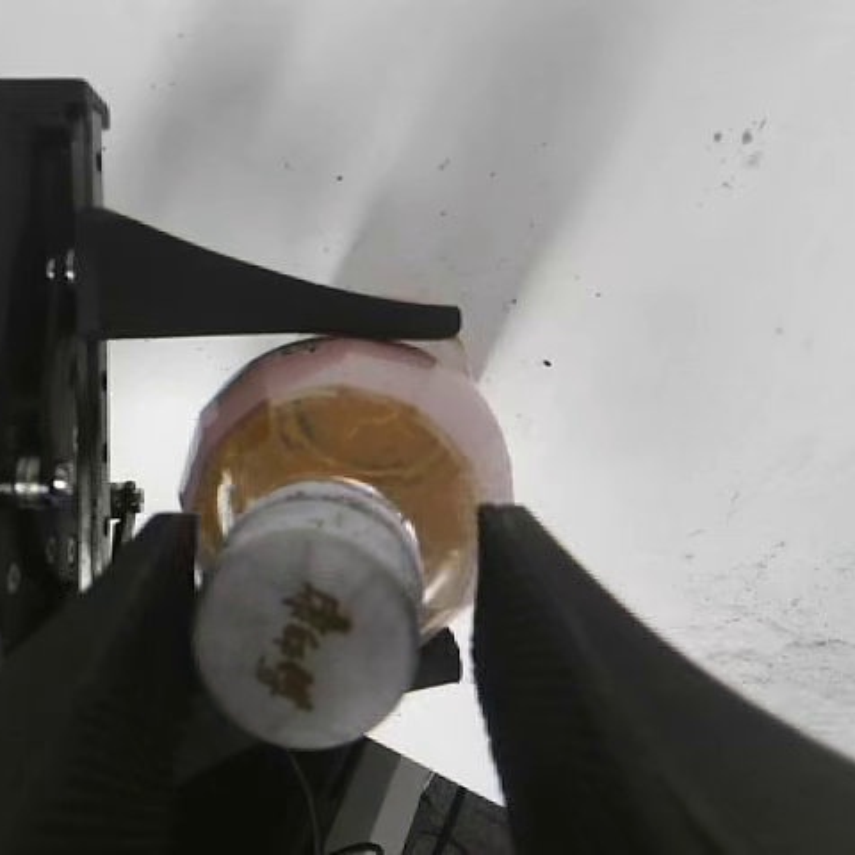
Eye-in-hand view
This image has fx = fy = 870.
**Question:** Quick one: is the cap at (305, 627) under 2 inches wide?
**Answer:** yes

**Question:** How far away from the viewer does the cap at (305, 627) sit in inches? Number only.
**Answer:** 4.2

